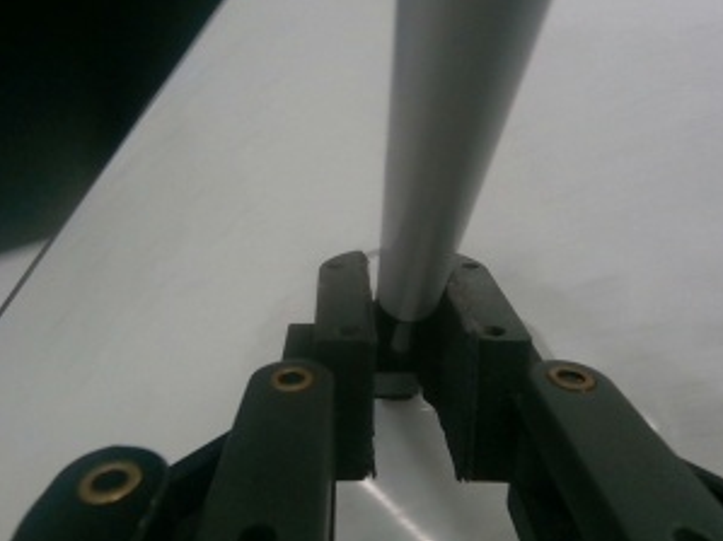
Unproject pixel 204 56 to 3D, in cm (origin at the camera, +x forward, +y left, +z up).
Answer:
(21.4, 6.5, 8.8)

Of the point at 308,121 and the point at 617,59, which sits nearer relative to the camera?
the point at 617,59

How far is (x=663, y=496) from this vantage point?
0.051 metres

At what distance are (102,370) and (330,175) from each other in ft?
0.327

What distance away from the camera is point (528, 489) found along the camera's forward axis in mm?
72

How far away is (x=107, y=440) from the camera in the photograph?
15.9 centimetres

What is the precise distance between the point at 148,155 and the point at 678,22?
0.179 m

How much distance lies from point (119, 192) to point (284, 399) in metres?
0.172

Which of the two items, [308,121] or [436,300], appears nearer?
[436,300]

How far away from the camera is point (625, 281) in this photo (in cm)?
10.5

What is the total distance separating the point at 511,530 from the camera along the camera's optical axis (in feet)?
0.309

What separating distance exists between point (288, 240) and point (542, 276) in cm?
7.3

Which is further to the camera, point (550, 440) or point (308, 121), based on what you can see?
point (308, 121)

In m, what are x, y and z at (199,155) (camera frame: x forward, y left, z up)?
(0.190, 0.059, 0.042)

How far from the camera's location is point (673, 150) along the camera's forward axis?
0.358ft

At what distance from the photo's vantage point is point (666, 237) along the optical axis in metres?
0.104

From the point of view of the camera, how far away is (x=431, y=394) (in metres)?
0.094

